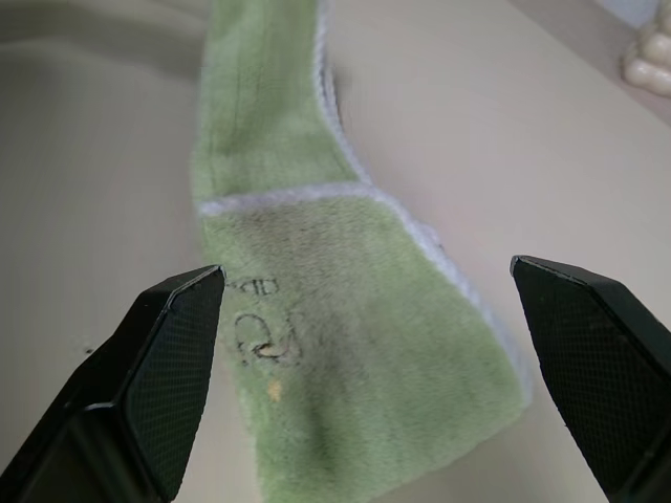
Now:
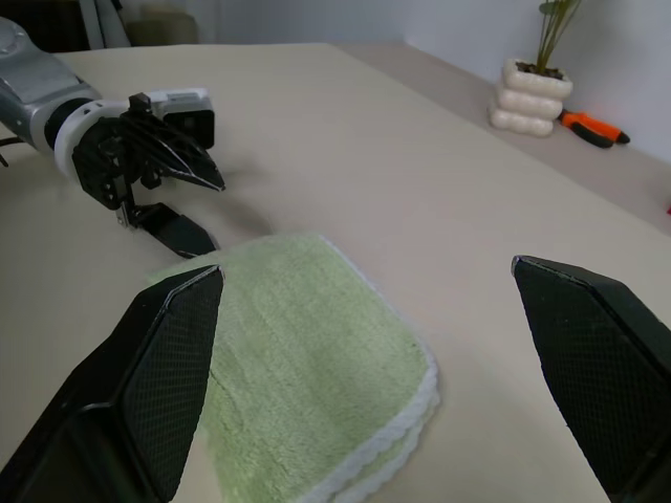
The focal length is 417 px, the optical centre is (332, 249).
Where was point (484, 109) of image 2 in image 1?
[617, 58]
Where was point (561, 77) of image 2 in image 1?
out of view
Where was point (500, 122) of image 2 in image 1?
[636, 76]
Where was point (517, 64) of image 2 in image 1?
out of view
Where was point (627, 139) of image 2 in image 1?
out of view
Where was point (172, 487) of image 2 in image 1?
on the gripper
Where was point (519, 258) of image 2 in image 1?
on the gripper
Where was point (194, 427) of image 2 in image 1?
on the gripper
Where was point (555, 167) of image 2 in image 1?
out of view
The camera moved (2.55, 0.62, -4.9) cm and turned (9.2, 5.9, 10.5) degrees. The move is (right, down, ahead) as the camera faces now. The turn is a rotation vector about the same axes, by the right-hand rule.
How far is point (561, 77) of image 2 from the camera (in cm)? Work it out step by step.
In image 1: out of view, so can't triangulate
Depth ≈ 56.6 cm
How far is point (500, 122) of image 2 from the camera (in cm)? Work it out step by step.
In image 1: (636, 76)
Lens distortion: small
Corrected for the turn = (636, 76) rotated by (-9.2, -5.9, -10.5) degrees = (534, 116)
Parallax in x = 534 - 500 = 34 px
Pixels from centre = 534 - 332 = 202 px
Depth = (focal length * move right - pixels from centre * move ahead) / parallax = (417 * 2.55 - 202 * (-4.9)) / 34 = (1063.35 - (-989.8)) / 34 = 2053.15 / 34 = 60.4 cm
